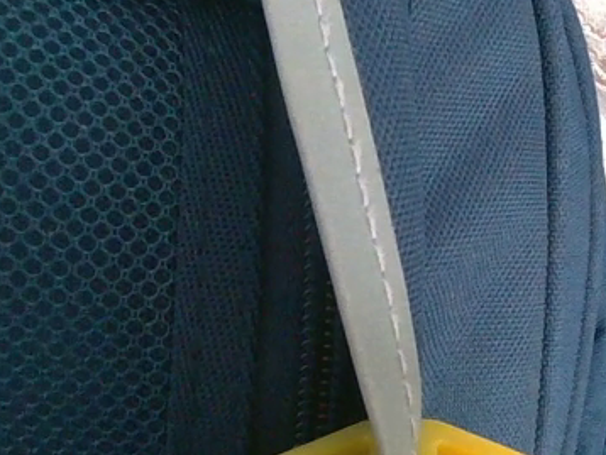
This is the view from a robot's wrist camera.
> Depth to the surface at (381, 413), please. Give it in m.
0.071 metres
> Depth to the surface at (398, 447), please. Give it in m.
0.071 metres
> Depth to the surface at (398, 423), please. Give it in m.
0.071 metres
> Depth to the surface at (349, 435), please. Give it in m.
0.085 metres
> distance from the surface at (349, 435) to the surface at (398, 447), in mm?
15 millimetres
